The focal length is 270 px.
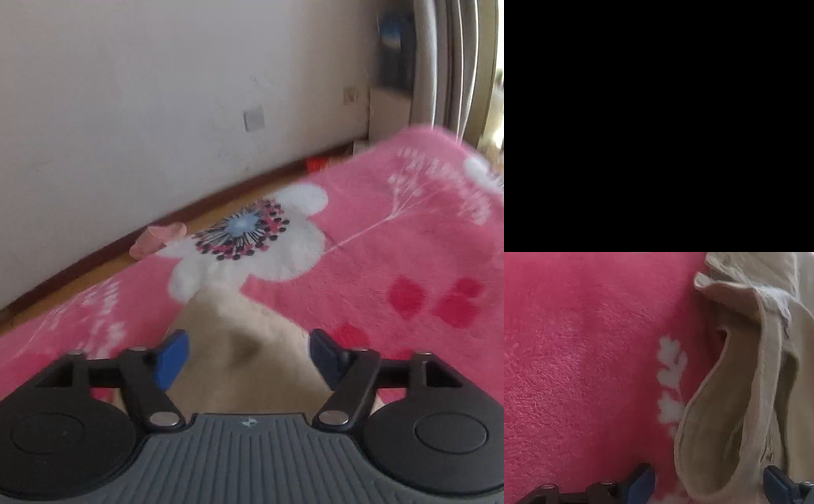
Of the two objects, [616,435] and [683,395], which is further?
[683,395]

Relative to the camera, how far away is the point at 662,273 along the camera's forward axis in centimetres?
20.3

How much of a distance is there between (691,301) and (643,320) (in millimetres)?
51

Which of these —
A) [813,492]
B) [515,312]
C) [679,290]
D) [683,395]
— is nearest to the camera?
[813,492]

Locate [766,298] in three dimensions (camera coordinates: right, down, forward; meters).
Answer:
(0.062, -0.049, 0.150)

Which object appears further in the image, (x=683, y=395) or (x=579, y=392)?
(x=683, y=395)

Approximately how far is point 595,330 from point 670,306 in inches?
2.54

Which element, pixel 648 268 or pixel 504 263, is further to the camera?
pixel 648 268

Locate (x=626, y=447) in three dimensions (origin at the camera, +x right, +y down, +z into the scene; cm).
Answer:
(-1.9, 3.7, 14.3)

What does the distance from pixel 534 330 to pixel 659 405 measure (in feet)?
0.282

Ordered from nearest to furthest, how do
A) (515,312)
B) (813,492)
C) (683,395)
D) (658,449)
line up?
(813,492)
(515,312)
(658,449)
(683,395)

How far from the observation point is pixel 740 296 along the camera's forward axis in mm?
163

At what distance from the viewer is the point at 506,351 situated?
0.121m

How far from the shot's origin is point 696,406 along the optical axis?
153mm

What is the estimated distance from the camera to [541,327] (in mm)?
137

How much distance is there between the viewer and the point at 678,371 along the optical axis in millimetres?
179

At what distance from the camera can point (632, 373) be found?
16.1 centimetres

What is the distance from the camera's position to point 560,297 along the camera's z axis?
14.8cm

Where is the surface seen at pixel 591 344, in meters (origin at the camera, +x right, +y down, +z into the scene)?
(-0.039, -0.020, 0.152)

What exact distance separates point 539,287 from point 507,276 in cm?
2.2

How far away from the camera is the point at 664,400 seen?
0.166 metres

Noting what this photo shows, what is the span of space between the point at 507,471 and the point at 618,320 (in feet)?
0.353

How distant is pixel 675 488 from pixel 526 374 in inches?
4.11
